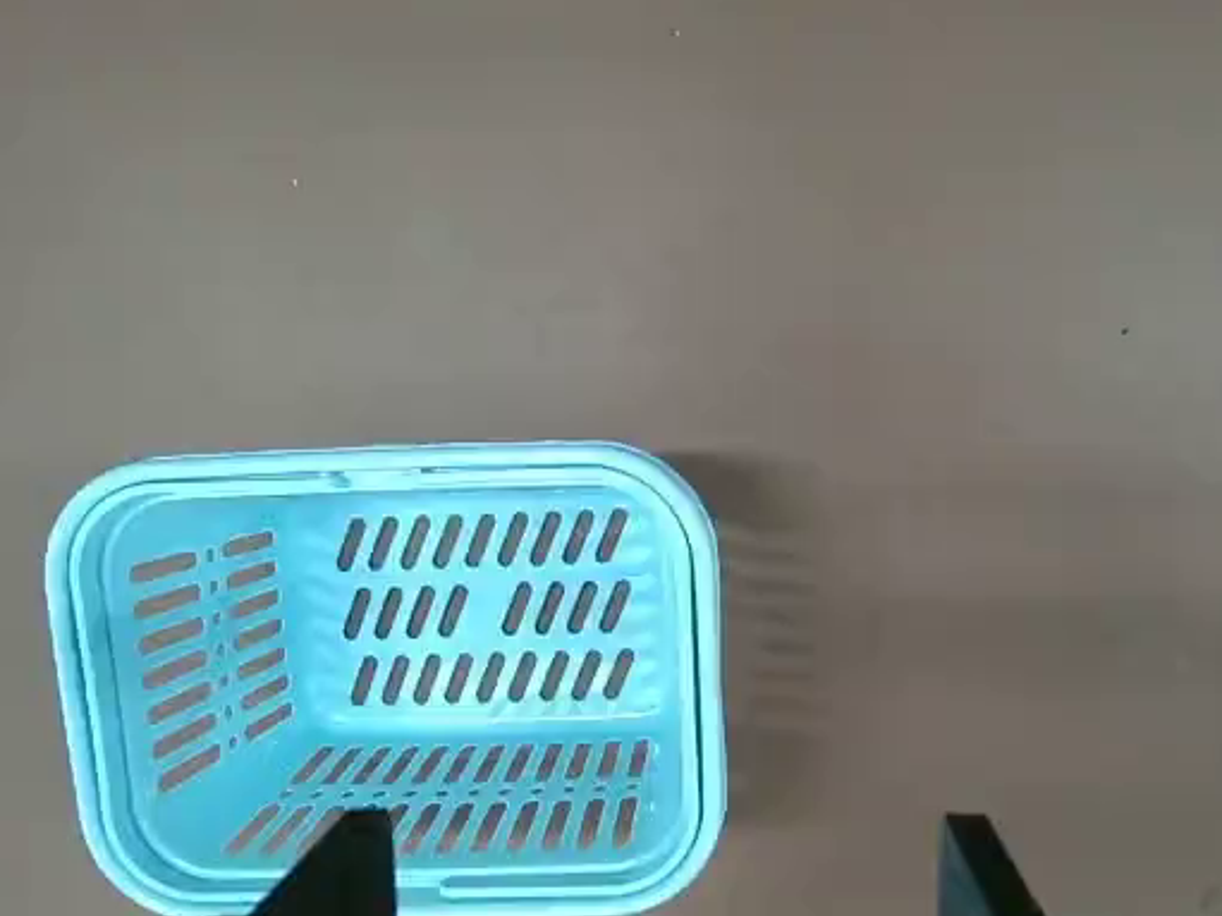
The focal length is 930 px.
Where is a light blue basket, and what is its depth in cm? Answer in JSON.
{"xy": [460, 639], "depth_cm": 62.5}
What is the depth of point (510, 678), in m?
0.629
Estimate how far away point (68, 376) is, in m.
0.608
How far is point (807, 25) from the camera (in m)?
0.567
